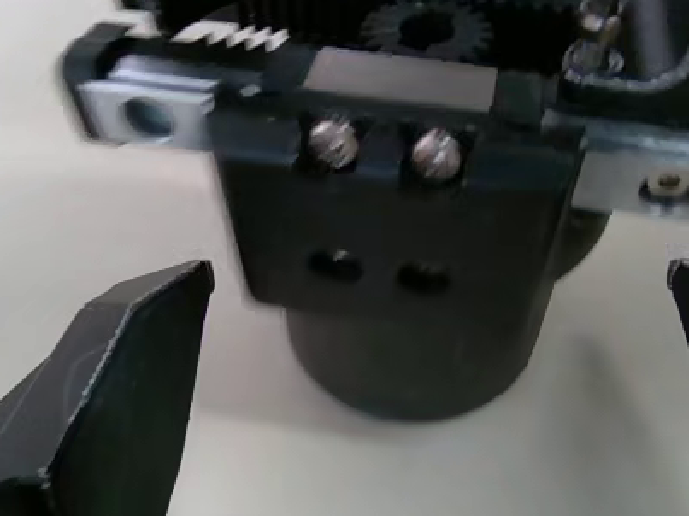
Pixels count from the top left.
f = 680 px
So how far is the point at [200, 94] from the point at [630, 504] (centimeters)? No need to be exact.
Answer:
9 cm
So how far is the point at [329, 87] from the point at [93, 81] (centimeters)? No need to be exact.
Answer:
3 cm
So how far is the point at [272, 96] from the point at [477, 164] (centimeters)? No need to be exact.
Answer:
2 cm
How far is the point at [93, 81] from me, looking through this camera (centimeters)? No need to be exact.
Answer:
I'd estimate 8 cm.
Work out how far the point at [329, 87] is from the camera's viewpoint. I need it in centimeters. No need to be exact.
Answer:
Its depth is about 7 cm.
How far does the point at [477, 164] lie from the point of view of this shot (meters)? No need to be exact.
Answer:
Roughly 0.06 m.
